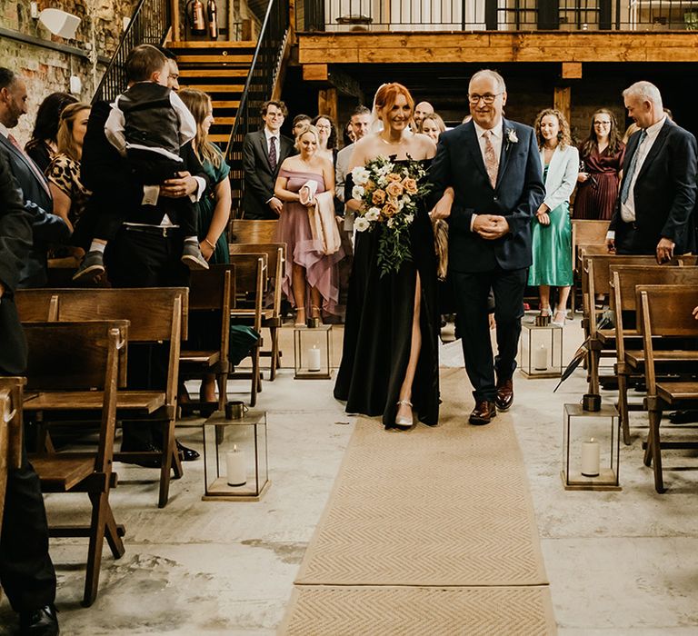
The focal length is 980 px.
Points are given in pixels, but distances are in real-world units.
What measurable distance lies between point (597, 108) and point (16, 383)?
13.6 meters

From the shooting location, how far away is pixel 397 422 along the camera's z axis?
5340 millimetres

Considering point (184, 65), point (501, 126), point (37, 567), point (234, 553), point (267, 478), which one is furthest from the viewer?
point (184, 65)

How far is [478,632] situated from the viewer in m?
2.84

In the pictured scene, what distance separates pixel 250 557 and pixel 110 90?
9.38 m

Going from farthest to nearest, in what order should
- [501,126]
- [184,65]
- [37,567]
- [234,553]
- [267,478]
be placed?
[184,65]
[501,126]
[267,478]
[234,553]
[37,567]

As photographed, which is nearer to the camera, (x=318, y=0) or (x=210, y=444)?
(x=210, y=444)

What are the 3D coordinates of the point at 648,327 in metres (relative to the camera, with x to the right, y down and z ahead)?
(1.34, 0.04, 4.37)

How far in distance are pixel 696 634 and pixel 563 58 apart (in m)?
10.5

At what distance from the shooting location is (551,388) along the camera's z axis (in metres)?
6.48

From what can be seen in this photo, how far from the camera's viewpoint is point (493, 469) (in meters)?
4.58

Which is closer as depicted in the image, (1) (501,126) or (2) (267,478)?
(2) (267,478)

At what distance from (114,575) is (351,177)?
2.95 meters

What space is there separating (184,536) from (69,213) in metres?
2.24

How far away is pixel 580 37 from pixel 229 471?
9.69m

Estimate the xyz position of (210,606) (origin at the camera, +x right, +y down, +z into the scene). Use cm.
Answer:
(-44, 91, 307)

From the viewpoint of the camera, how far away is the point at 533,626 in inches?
113

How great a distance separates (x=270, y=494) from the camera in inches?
168

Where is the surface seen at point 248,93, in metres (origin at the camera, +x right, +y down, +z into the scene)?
(-1.15, -2.58, 11.21)

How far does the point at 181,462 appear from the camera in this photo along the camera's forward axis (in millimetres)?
4730

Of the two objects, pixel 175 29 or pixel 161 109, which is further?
pixel 175 29

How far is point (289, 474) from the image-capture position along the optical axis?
15.0ft

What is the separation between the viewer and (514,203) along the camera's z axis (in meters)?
5.31
